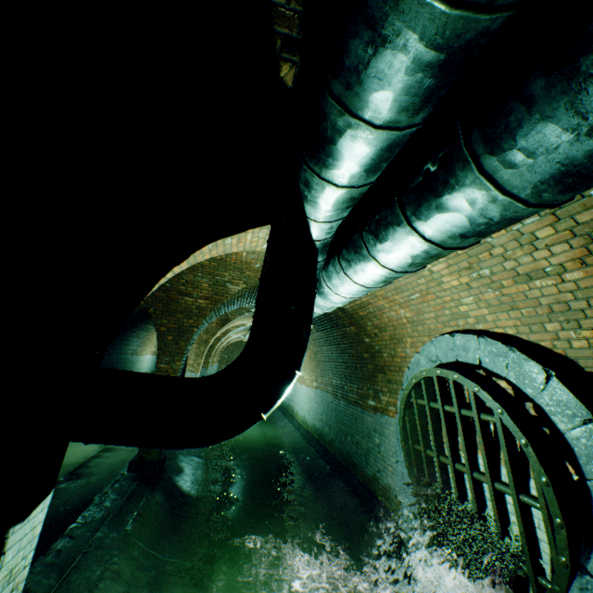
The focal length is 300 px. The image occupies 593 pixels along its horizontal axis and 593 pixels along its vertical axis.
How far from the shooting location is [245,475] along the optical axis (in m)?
8.15

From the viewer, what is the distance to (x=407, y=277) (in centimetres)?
434

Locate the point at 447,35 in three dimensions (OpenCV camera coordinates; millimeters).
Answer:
(502, -865, 983)

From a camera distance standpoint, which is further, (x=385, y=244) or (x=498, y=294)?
(x=498, y=294)

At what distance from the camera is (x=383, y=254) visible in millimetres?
2037

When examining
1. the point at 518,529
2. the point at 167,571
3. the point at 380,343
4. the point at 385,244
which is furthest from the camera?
the point at 380,343

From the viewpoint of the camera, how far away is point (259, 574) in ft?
14.6

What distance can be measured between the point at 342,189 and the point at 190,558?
552cm

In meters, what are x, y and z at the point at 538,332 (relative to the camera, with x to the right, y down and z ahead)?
(2.53, 0.37, 3.10)

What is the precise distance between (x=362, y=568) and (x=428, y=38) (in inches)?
249

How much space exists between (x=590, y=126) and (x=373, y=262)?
137 cm

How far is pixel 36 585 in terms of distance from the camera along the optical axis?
10.3ft

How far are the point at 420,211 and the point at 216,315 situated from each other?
682 centimetres

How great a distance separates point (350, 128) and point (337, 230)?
53.4 inches

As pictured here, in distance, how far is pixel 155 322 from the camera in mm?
6684

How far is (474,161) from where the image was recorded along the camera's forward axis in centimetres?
118

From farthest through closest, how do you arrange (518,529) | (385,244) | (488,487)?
(488,487) > (518,529) > (385,244)

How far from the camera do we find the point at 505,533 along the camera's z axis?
126 inches

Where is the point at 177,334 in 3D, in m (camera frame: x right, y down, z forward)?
(-2.73, 0.86, 6.80)

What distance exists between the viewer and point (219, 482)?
7.21 m

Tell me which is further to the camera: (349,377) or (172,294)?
(349,377)

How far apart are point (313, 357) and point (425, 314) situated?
775 cm

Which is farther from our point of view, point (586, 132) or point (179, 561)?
point (179, 561)
